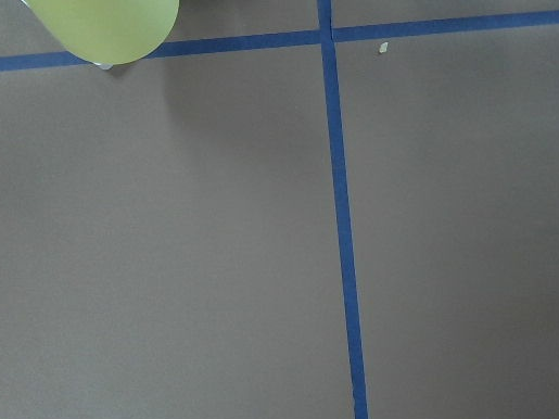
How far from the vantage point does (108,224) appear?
0.360 metres

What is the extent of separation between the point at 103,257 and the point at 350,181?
184 mm

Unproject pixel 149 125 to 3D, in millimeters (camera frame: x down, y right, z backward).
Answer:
(-59, -92, -358)

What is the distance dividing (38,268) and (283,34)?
24.0cm

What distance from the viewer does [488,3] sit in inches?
14.21

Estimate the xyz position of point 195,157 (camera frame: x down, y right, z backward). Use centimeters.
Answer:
(-3.7, -5.9, -36.0)

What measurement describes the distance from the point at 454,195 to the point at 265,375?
0.189 m

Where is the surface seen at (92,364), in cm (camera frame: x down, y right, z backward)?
(11.1, -13.4, -36.3)

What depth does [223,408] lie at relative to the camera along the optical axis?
36.6cm

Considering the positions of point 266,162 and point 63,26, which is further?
point 266,162

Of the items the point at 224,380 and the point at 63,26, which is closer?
the point at 63,26

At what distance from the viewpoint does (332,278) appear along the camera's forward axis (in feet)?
1.197

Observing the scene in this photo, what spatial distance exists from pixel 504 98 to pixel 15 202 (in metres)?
0.356

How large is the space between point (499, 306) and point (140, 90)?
0.993 ft

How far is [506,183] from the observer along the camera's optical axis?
0.365m

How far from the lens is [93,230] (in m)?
0.360

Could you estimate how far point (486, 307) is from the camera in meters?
0.368

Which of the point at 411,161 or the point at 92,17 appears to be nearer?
the point at 92,17

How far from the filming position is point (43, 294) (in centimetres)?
36.1

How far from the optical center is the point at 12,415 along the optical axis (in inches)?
14.30

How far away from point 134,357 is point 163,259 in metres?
0.074
